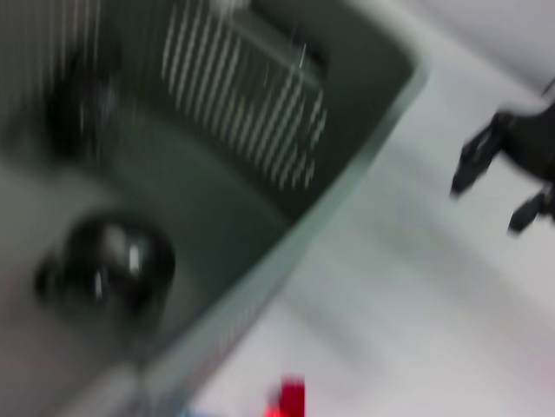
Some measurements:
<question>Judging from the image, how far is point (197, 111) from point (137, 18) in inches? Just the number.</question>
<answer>3.6</answer>
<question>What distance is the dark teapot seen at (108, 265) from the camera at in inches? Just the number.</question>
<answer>12.5</answer>
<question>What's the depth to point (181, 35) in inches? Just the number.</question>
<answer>17.5</answer>
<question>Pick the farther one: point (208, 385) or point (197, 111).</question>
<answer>point (197, 111)</answer>
